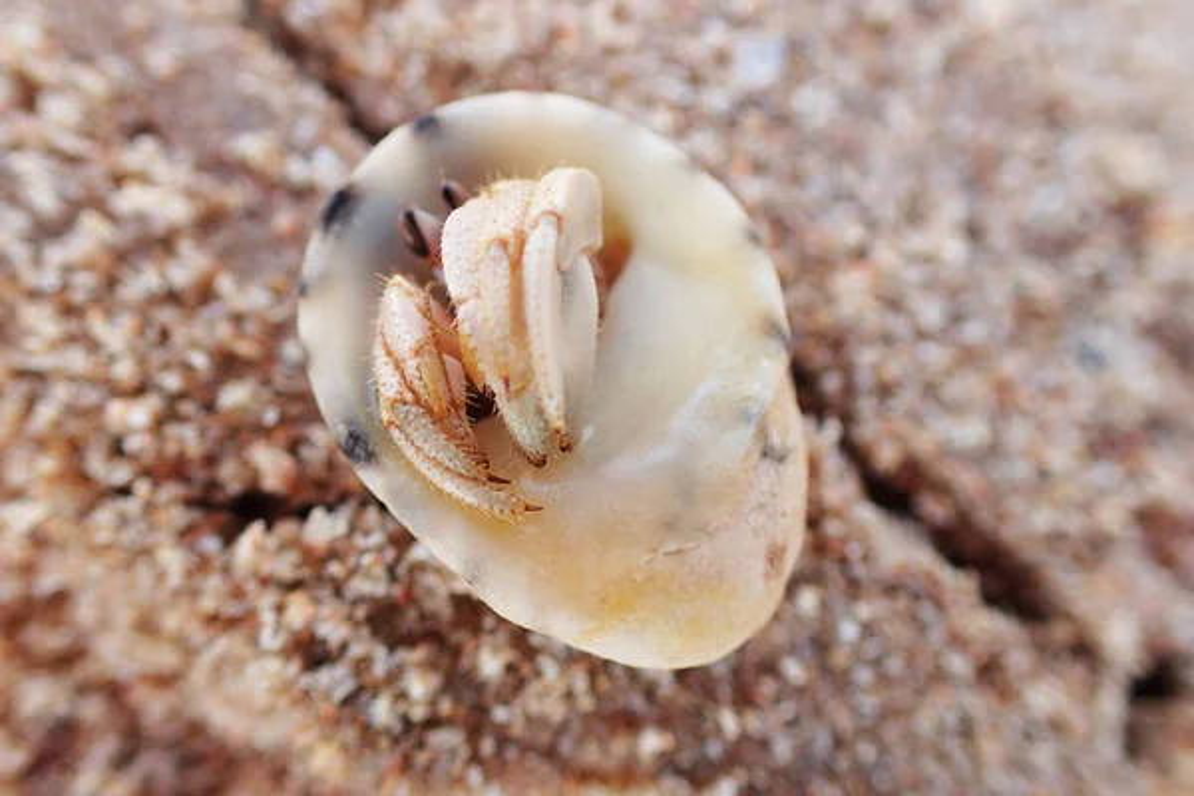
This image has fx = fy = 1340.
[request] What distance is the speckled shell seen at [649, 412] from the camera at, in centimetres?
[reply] 4.6 cm
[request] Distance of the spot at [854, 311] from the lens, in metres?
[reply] 0.062 m
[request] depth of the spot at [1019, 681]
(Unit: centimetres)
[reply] 6.0 cm
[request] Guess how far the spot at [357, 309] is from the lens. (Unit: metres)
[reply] 0.047 m
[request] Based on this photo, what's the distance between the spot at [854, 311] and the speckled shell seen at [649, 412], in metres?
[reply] 0.020 m
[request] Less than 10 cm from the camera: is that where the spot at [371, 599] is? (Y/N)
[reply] Y
